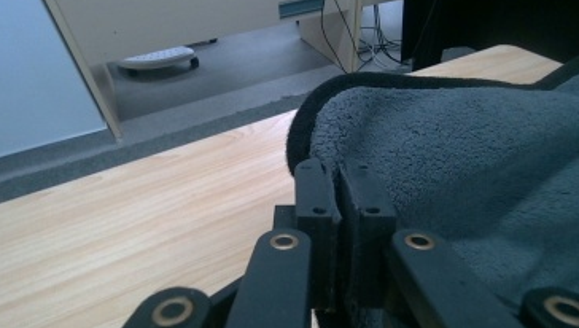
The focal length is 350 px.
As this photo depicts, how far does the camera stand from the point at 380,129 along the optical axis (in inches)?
5.93

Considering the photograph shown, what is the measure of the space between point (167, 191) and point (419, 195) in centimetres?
29.1

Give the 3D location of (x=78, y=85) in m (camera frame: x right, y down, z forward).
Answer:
(-0.768, -0.287, 1.269)

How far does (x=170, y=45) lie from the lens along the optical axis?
1363mm

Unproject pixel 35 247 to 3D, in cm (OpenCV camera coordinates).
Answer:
(-23.5, 7.8, 32.2)

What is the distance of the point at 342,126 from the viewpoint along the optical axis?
149mm

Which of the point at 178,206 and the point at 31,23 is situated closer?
the point at 178,206

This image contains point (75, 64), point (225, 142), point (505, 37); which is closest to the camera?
point (225, 142)

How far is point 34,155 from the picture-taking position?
52.79 inches

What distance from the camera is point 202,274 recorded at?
29.0cm

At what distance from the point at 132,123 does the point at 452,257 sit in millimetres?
1647

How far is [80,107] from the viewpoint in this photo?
1321mm

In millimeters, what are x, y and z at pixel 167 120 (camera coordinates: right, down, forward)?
(-534, -192, 1529)

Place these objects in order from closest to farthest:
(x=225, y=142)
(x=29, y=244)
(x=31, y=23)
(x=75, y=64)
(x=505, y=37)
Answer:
(x=29, y=244) < (x=225, y=142) < (x=31, y=23) < (x=75, y=64) < (x=505, y=37)

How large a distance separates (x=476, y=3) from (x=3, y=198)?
192.7cm

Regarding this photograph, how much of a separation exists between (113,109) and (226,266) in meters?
1.454

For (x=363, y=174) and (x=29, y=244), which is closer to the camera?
(x=363, y=174)

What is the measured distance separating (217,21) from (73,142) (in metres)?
0.745

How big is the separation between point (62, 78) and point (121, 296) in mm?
1238

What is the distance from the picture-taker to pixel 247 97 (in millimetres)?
1631

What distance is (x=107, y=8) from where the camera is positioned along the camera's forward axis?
1194 millimetres

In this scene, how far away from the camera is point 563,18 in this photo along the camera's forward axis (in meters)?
1.119
